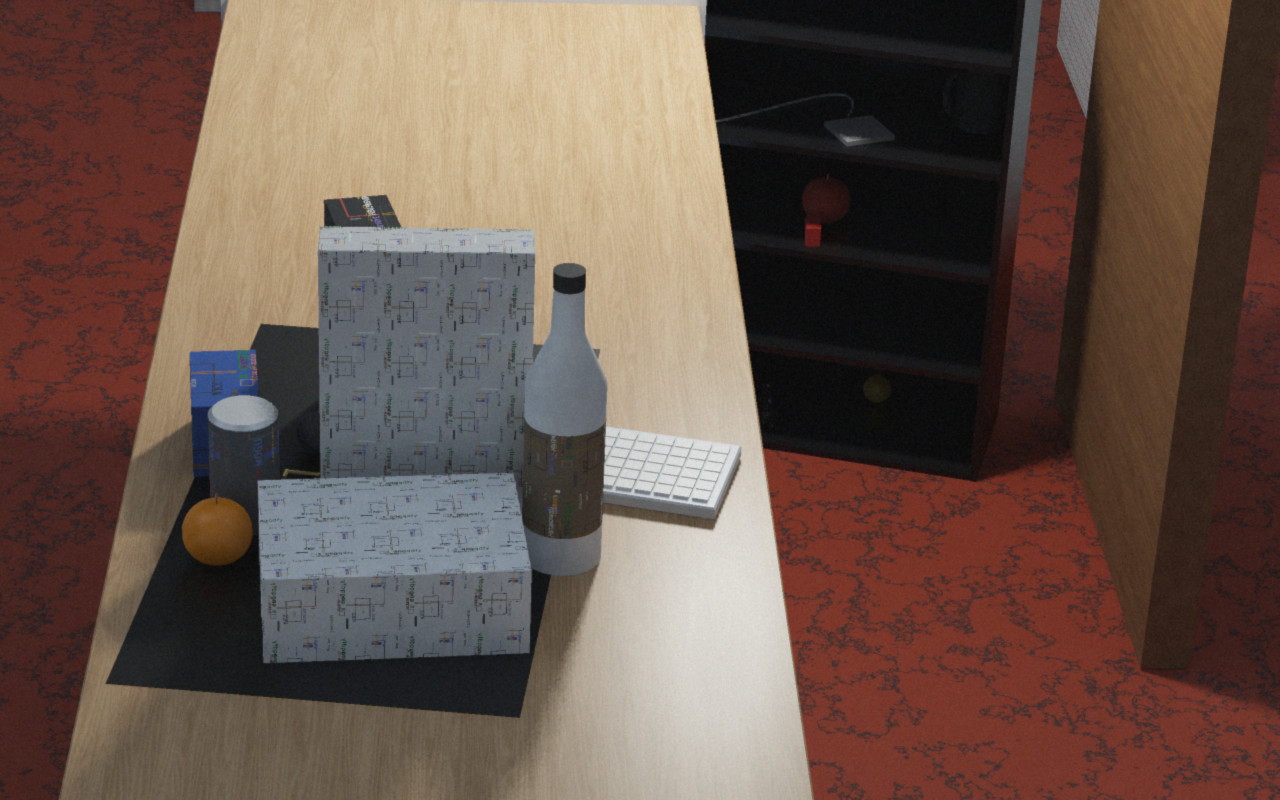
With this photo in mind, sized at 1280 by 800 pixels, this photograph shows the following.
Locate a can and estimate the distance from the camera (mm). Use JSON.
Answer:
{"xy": [243, 450], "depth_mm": 2934}

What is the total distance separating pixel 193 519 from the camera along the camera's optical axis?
2.911m

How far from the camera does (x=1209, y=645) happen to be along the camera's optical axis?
4.295 metres

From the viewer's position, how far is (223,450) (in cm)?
293.9

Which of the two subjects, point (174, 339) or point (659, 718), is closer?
point (659, 718)

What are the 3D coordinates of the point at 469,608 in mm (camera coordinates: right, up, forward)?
(-152, -186, 2795)

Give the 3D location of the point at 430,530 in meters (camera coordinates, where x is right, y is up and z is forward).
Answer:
(-0.189, -0.118, 2.837)

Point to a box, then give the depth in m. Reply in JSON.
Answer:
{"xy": [393, 567], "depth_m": 2.779}

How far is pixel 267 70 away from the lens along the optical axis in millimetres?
3985

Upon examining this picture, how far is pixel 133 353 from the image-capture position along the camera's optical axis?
492.1cm

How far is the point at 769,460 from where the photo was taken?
15.417 ft

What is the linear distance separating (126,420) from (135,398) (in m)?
0.070

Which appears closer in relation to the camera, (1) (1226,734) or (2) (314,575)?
(2) (314,575)

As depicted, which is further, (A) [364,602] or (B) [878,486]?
(B) [878,486]

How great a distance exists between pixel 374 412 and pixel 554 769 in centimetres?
43.7

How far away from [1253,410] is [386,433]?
2287 millimetres

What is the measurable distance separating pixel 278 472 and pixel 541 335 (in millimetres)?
481

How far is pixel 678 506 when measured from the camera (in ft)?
9.991

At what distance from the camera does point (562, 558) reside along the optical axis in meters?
2.936
